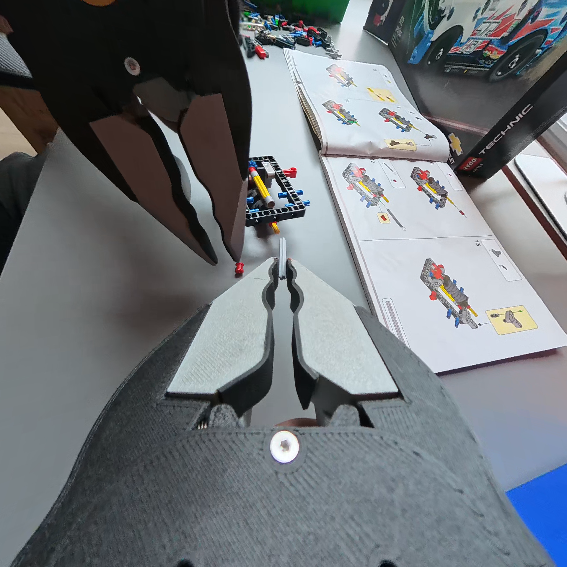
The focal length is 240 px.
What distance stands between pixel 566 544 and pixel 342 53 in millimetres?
635

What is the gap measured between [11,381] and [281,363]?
0.171 m

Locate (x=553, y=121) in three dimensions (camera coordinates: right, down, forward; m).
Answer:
(0.312, -0.187, 0.275)

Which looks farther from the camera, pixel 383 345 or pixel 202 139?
pixel 202 139

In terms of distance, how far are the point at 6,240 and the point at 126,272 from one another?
177 millimetres

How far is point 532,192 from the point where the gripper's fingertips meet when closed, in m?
0.437

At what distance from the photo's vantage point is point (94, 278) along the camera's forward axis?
0.606 ft

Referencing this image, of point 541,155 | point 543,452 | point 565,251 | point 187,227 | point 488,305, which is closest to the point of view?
point 187,227

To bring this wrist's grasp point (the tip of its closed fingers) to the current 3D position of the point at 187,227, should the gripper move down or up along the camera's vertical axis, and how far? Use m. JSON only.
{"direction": "up", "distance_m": 0.022}

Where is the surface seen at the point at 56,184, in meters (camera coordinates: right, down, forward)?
(-0.204, -0.089, 0.214)

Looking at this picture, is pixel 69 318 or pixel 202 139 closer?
pixel 202 139

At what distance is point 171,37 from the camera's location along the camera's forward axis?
0.318 feet

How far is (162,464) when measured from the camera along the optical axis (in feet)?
0.154

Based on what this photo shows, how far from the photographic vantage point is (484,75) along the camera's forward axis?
0.965 feet

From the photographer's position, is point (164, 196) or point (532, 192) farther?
point (532, 192)

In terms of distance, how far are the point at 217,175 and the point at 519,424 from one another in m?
0.298

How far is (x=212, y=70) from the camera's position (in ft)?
0.349

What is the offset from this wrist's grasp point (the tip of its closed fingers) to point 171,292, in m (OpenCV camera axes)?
(-0.090, 0.021, 0.038)

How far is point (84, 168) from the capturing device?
22.7 cm

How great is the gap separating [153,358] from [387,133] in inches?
15.03

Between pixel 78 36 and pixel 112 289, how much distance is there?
0.146 metres

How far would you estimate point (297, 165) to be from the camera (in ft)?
0.934

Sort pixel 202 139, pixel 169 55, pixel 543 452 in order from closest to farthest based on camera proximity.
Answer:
pixel 169 55, pixel 202 139, pixel 543 452

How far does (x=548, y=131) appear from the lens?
0.290m

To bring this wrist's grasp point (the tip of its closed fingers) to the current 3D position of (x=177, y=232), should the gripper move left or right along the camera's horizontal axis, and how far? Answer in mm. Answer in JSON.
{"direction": "left", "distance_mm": 68}

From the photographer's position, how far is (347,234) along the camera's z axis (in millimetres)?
248

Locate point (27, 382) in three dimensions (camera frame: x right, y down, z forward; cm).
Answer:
(-16.1, 6.2, 15.0)
